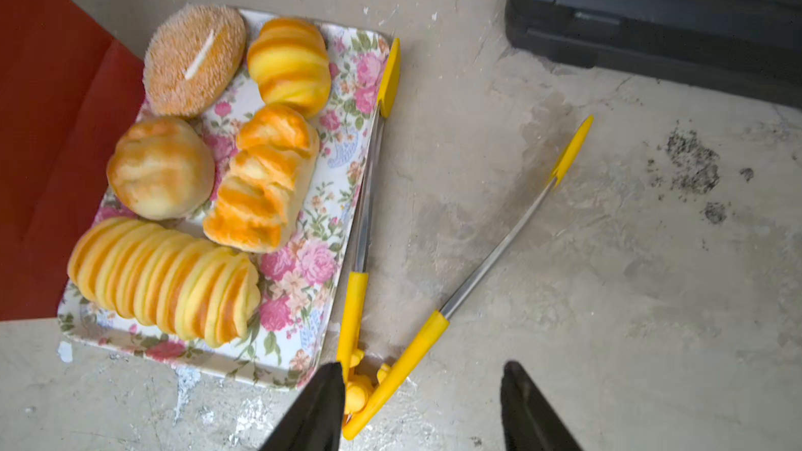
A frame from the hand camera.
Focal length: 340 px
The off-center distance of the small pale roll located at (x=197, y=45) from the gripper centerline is 0.192 metres left.
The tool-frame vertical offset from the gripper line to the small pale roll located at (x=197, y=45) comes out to 0.059 metres up.
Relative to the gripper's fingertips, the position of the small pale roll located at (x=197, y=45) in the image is higher.
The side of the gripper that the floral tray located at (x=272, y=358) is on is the left.
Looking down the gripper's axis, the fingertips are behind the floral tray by 0.123 metres.
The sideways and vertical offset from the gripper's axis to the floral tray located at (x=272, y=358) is 0.117 metres left and 0.147 metres down.
